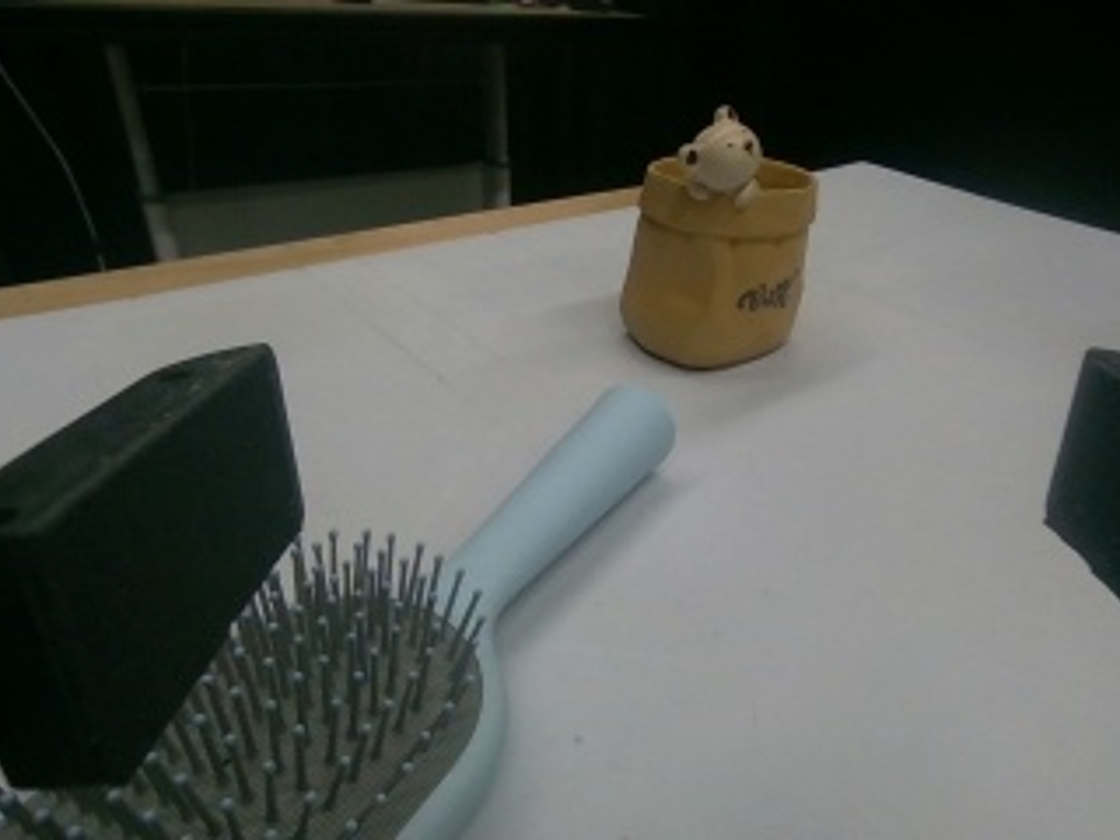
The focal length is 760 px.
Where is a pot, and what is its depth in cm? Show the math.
Position in the image: (719, 260)
Endpoints: (698, 370), (729, 198)
Apparent size = √((729 - 698)² + (370 - 198)²) = 175 px
Real size ≈ 7.3 cm
Depth = focal length · real size / apparent size = 760 · 7.3 / 175 = 31.7 cm
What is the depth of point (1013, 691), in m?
0.195
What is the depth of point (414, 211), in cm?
184.4
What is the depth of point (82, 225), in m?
1.396
